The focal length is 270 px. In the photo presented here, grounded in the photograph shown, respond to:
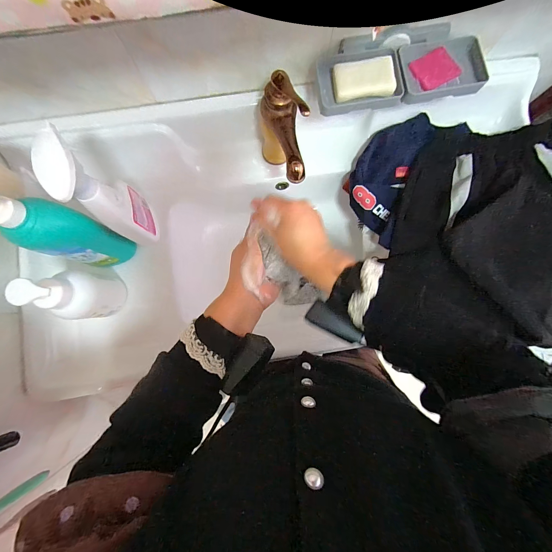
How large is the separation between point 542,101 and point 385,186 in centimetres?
47.4

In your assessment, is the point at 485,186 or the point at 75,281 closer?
the point at 75,281

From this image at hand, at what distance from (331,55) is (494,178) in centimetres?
37.9

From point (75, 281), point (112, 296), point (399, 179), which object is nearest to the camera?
point (75, 281)

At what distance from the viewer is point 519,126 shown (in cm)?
56.8

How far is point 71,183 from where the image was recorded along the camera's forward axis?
316 mm

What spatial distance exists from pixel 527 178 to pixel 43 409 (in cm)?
100.9

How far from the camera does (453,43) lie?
44.3 centimetres

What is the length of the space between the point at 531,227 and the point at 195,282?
65.7 cm

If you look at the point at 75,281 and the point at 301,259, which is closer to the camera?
the point at 301,259

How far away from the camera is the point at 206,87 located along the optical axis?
47.9 centimetres

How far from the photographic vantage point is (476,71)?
0.445 metres

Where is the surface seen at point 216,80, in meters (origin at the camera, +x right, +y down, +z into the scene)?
(-0.102, -0.337, 0.468)

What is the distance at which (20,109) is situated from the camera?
47.2 centimetres

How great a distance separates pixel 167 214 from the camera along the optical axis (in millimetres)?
577

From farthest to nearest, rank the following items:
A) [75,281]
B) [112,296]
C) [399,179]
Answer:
[399,179] → [112,296] → [75,281]

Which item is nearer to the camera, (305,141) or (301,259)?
(301,259)

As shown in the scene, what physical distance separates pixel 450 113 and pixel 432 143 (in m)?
0.133

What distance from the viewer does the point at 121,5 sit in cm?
21.6

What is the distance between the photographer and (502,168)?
52.2 centimetres

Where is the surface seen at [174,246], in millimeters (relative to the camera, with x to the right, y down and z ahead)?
(-219, -63, 587)

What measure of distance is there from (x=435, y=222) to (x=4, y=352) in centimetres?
81.0

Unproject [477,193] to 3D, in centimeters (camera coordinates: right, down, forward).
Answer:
(38.2, -15.6, 51.5)
